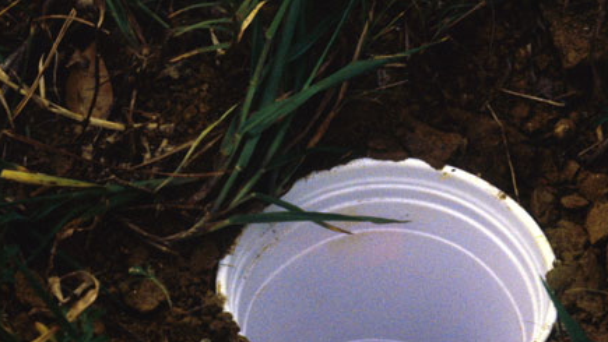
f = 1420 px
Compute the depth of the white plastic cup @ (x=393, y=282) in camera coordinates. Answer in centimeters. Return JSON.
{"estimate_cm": 50.1}
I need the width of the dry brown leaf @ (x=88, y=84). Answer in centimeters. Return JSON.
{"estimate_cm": 1.3}
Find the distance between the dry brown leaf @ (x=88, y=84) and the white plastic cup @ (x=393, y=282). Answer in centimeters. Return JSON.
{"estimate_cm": 13.2}
